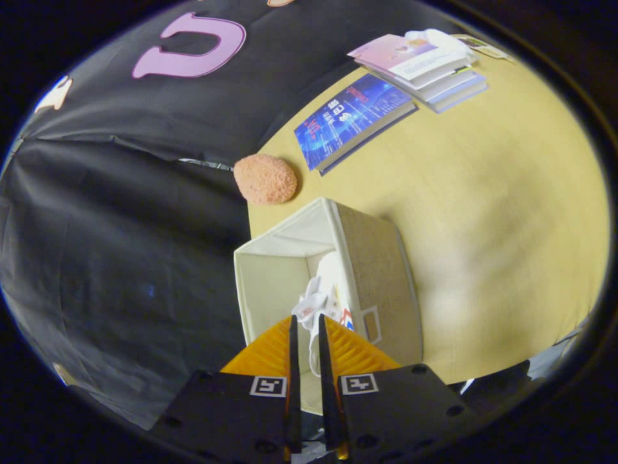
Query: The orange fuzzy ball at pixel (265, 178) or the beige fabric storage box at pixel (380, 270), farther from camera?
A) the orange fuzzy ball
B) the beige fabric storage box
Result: A
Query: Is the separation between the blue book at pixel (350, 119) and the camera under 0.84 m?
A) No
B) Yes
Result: B
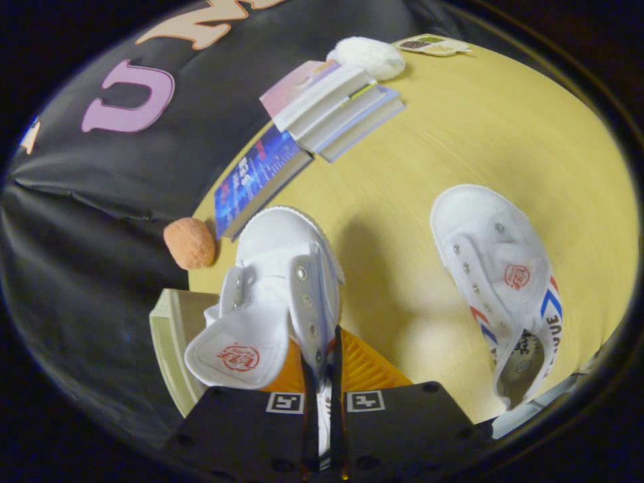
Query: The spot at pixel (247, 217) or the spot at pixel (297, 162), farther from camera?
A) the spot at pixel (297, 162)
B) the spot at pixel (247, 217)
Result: B
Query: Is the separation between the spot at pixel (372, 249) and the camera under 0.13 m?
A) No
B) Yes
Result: A
